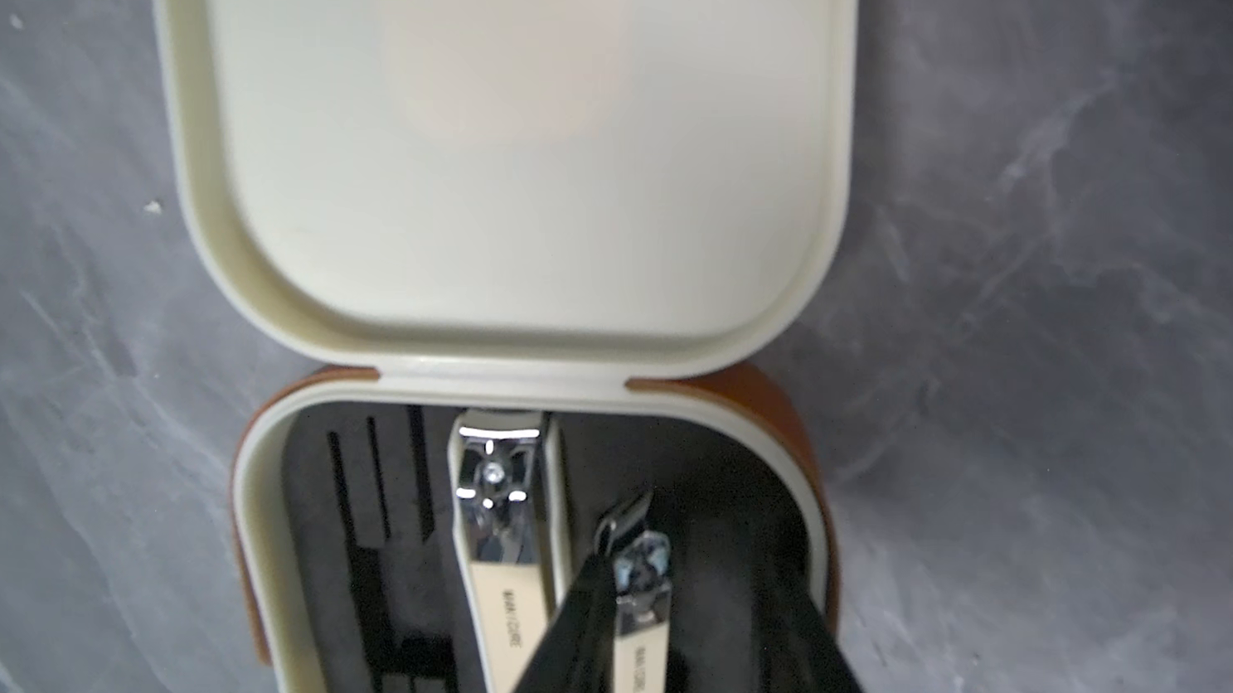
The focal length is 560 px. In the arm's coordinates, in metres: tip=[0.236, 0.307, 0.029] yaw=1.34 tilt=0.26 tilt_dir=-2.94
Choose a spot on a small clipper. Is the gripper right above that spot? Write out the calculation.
Small clipper: pixel (637, 550)
Spot straight below the gripper: (662, 576)
Error right in the image ≈ -0.004 m
Error up in the image ≈ 0.005 m
Image right, in the arm's axes = (cos(yaw), sin(yaw)) = (cos(1.34), sin(1.34)) = (0.229, 0.973)
Image up, in the arm's axes = (-sin(yaw), cos(yaw)) = (-0.973, 0.229)
Move = error right * image right + error up * image up = -0.004 * (0.229, 0.973) + 0.005 * (-0.973, 0.229) = (-0.006, -0.003) m
Goal = tip + move = (0.236, 0.307) + (-0.006, -0.003) = (0.230, 0.304) m
Distance to move = sqrt((-0.006)^2 + (-0.003)^2) = 0.007 m
Lined up (within 0.02 m)? 0.007 < 0.02, so yes
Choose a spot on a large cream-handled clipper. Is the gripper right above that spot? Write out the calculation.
Large cream-handled clipper: pixel (509, 525)
Spot straight below the gripper: (662, 576)
Error right in the image ≈ -0.027 m
Error up in the image ≈ 0.008 m
Image right, in the arm's axes = (cos(yaw), sin(yaw)) = (cos(1.34), sin(1.34)) = (0.229, 0.973)
Image up, in the arm's axes = (-sin(yaw), cos(yaw)) = (-0.973, 0.229)
Move = error right * image right + error up * image up = -0.027 * (0.229, 0.973) + 0.008 * (-0.973, 0.229) = (-0.014, -0.024) m
Goal = tip + move = (0.236, 0.307) + (-0.014, -0.024) = (0.222, 0.283) m
Distance to move = sqrt((-0.014)^2 + (-0.024)^2) = 0.028 m
Lined up (within 0.02 m)? 0.028 >= 0.02, so no
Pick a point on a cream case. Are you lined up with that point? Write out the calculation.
Cream case: pixel (504, 1)
Spot straight below the gripper: (662, 576)
Error right in the image ≈ -0.027 m
Error up in the image ≈ 0.090 m
Image right, in the arm's axes = (cos(yaw), sin(yaw)) = (cos(1.34), sin(1.34)) = (0.229, 0.973)
Image up, in the arm's axes = (-sin(yaw), cos(yaw)) = (-0.973, 0.229)
Move = error right * image right + error up * image up = -0.027 * (0.229, 0.973) + 0.090 * (-0.973, 0.229) = (-0.094, -0.006) m
Goal = tip + move = (0.236, 0.307) + (-0.094, -0.006) = (0.142, 0.301) m
Distance to move = sqrt((-0.094)^2 + (-0.006)^2) = 0.094 m
Lined up (within 0.02 m)? 0.094 >= 0.02, so no
